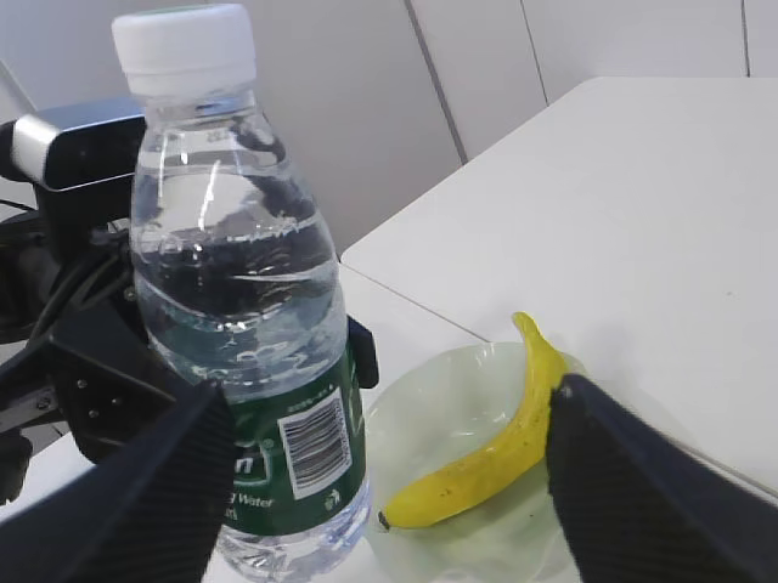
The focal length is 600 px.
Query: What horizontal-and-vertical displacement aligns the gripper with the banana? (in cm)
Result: right 5.5 and down 26.1
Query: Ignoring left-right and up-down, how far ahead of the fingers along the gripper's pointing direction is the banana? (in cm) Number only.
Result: 23.8
